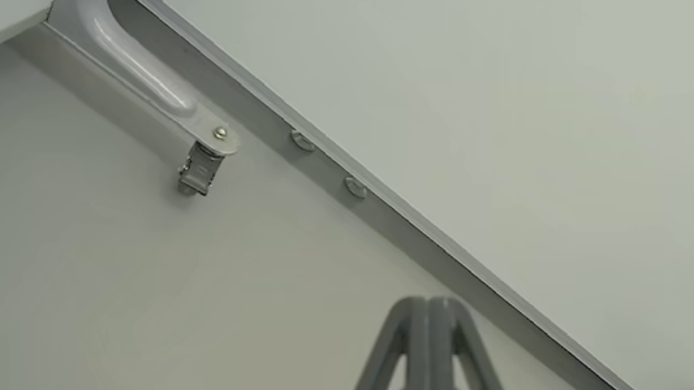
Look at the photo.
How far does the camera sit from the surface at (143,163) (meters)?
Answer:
0.710
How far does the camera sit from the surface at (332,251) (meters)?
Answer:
0.791
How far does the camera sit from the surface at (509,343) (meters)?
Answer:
0.882
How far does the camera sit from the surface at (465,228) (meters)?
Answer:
0.798
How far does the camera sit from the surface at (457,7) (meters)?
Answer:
0.663
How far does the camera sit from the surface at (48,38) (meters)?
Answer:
0.739
